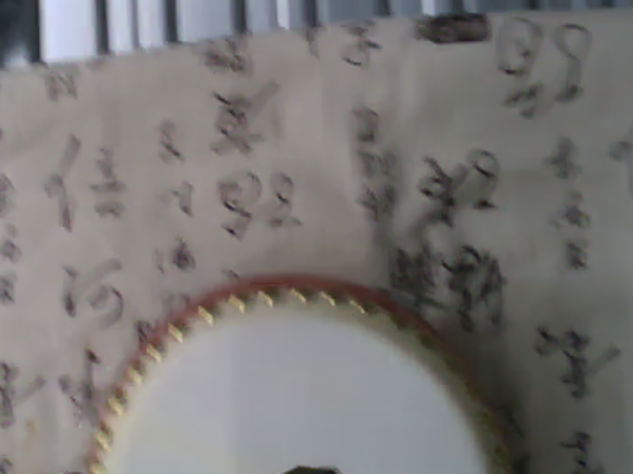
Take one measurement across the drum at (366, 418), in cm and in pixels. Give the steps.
Real size ~ 14.8 cm
Endpoints: (123, 373), (503, 444)
Size in pixels = sqrt((503 - 123)**2 + (444 - 373)**2) = 387 px
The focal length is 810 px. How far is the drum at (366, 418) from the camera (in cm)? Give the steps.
Depth = focal length * real size / size in pixels = 810 * 14.8 / 387 = 31.0 cm
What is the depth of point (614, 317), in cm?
40.8
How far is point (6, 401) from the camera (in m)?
0.433
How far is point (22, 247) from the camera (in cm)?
43.9
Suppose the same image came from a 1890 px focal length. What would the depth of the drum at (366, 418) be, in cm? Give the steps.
Depth = focal length * real size / size in pixels = 1890 * 14.8 / 387 = 72.3 cm
